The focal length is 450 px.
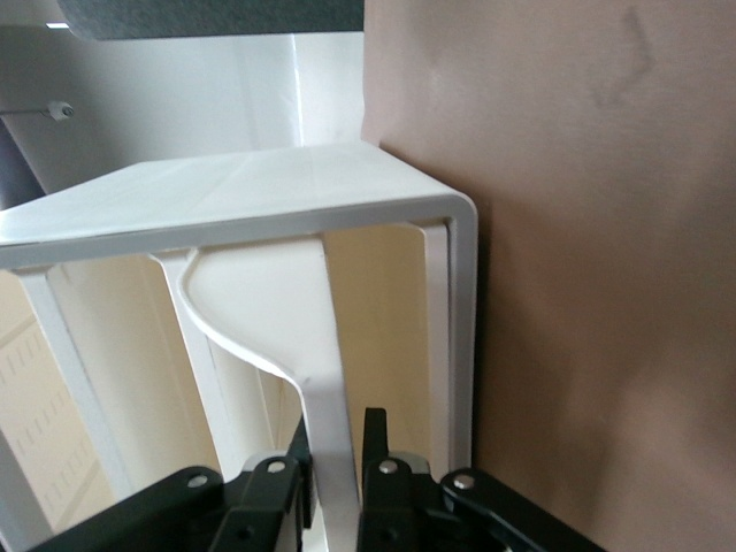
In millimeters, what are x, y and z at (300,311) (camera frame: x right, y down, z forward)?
(-25, 11, 158)

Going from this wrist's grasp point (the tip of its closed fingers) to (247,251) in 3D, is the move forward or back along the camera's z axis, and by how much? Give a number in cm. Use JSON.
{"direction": "forward", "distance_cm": 4.9}

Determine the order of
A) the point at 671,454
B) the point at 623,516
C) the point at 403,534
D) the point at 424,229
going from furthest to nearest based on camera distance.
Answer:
the point at 424,229 > the point at 623,516 > the point at 671,454 > the point at 403,534

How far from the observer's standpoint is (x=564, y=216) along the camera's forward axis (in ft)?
0.539

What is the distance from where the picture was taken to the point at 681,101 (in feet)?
0.356

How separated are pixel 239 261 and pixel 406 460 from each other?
0.117 m

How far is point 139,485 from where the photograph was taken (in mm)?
277

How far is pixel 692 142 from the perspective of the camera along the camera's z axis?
106 mm

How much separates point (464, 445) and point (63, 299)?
24.5 cm

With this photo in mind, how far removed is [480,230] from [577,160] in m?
0.097

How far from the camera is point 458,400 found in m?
0.271

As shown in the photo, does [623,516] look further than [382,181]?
No

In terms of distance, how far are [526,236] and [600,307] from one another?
57mm

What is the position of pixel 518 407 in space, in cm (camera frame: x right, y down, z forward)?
(7.3, 6.3, 22.2)

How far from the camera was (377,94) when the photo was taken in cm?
51.5

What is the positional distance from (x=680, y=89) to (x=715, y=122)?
1.4 centimetres

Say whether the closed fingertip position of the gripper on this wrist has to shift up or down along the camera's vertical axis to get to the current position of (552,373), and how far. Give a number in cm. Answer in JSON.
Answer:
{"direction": "up", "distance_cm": 2.4}

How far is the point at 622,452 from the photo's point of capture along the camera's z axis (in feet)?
0.469

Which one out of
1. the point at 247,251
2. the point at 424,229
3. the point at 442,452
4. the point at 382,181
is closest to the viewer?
the point at 247,251

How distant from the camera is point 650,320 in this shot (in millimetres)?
126

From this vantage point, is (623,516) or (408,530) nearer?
(408,530)

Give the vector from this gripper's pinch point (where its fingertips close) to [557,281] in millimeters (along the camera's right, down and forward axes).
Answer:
(83, -62, 9)

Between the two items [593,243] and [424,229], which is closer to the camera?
[593,243]

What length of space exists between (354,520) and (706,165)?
0.133 m

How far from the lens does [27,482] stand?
275 mm

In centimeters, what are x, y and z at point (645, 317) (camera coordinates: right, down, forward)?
(7.9, 1.1, 12.8)

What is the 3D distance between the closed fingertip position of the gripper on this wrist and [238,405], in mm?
121
